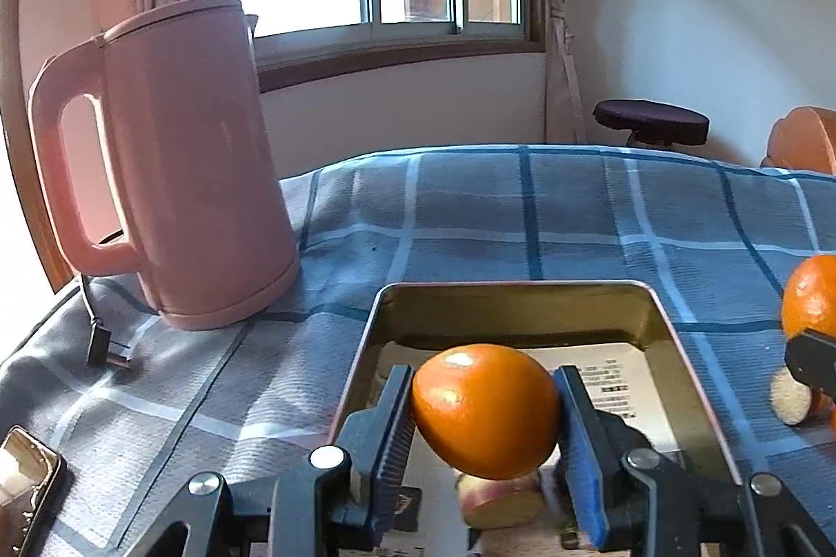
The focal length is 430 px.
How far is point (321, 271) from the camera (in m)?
0.329
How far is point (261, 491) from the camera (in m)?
0.069
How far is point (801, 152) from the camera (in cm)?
125.9
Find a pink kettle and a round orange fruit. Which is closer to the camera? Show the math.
Pink kettle: pixel (172, 80), depth ≈ 19.4 cm
Round orange fruit: pixel (485, 407), depth ≈ 9.3 cm
Comparison: 9.3 < 19.4
Closer: round orange fruit
